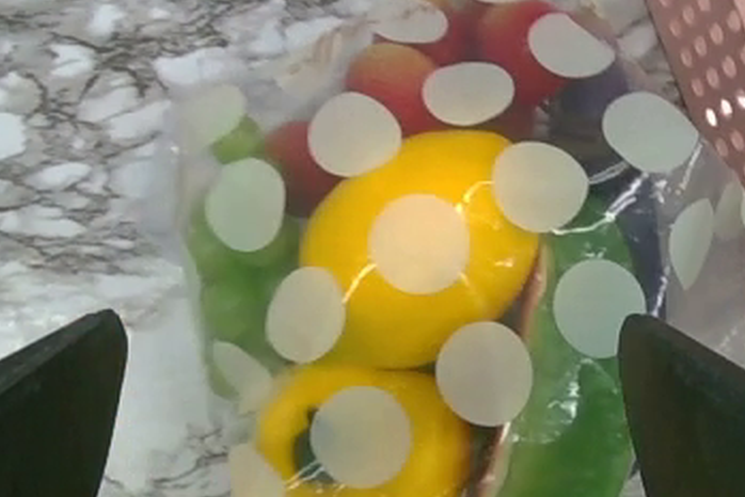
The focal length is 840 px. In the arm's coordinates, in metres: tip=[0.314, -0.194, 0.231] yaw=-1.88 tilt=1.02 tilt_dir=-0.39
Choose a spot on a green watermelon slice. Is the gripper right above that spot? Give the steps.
Green watermelon slice: at (562, 451)
Going straight down, the gripper lands at: (340, 336)
Gap right in the picture ~ 0.065 m
Gap up in the picture ~ -0.034 m
Picture right, in the arm's axes = (cos(yaw), sin(yaw)) = (cos(-1.88), sin(-1.88)) = (-0.304, -0.953)
Picture up, in the arm's axes = (-sin(yaw), cos(yaw)) = (0.953, -0.304)
Move = gap right * picture right + gap up * picture up = 0.065 * (-0.304, -0.953) + (-0.034) * (0.953, -0.304) = (-0.052, -0.052) m
Target = tip + move = (0.314, -0.194) + (-0.052, -0.052) = (0.262, -0.246) m
Distance to move = sqrt((-0.052)**2 + (-0.052)**2) = 0.074 m
Lined up (within 0.02 m)? 0.074 >= 0.02, so no
